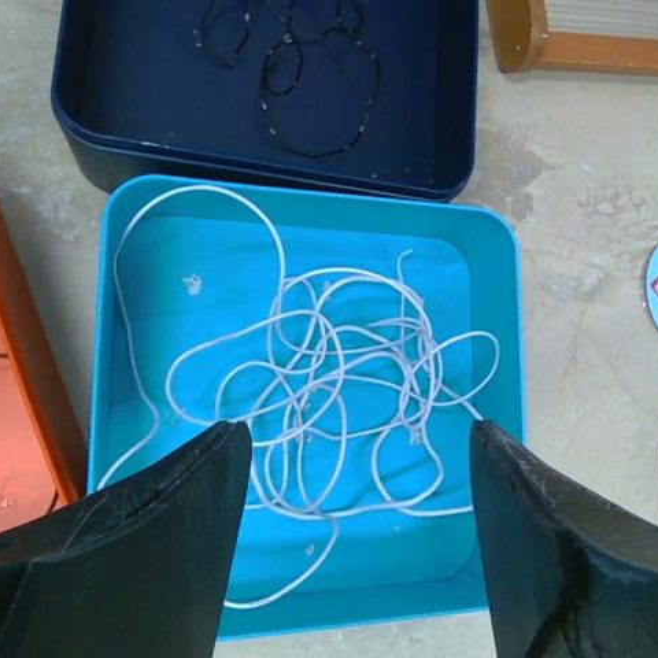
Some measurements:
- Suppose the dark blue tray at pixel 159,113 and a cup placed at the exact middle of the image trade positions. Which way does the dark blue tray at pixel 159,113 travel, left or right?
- Right.
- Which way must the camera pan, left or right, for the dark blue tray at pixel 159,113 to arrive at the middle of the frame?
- Left.
